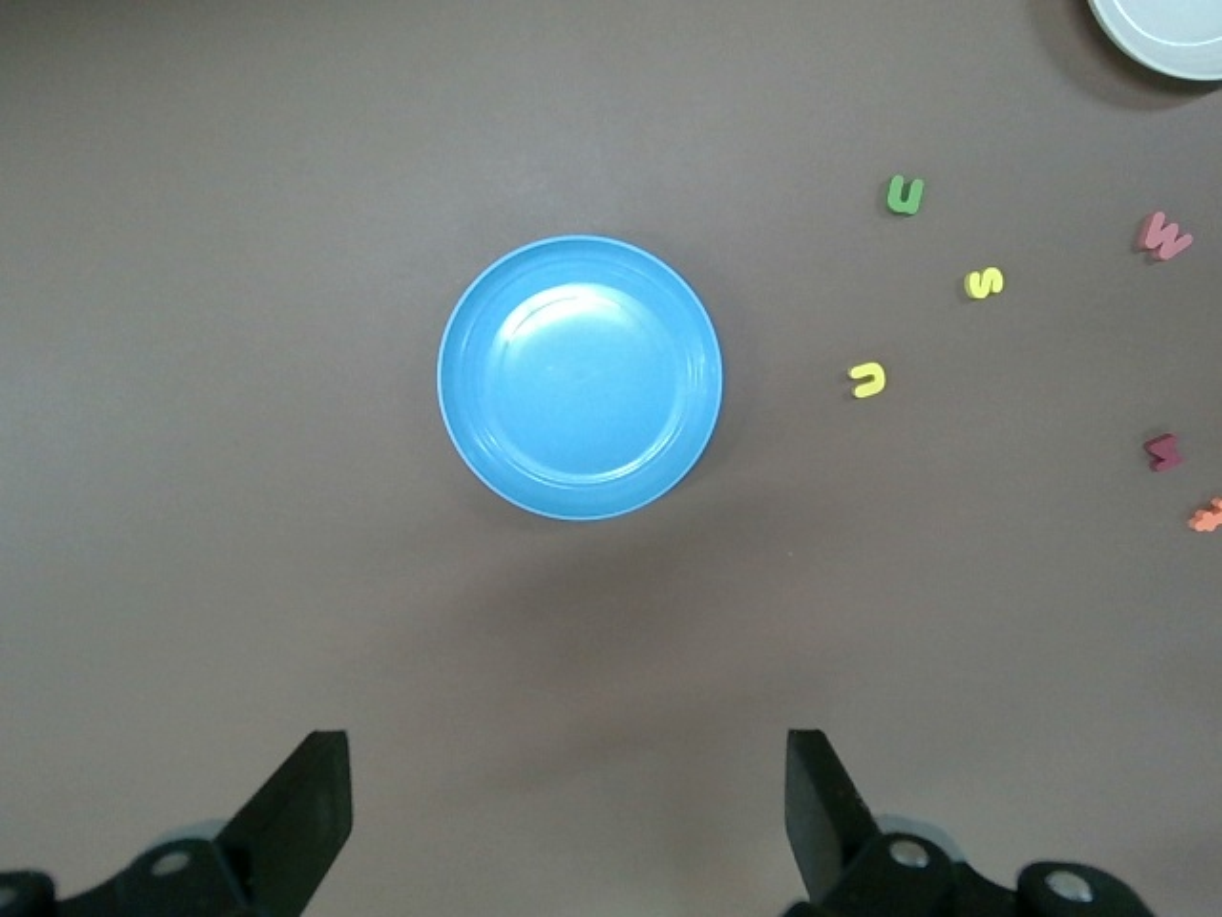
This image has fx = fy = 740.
will need to grip the blue plate at [579, 363], how wide is it
A rough figure will do. Spell it out.
=> one hundred ninety-six millimetres
Tell me how far into the scene the blue plate at [579, 363] sits, measured from the camera. A rough figure will do. Spell it out.
=> five hundred twenty-eight millimetres
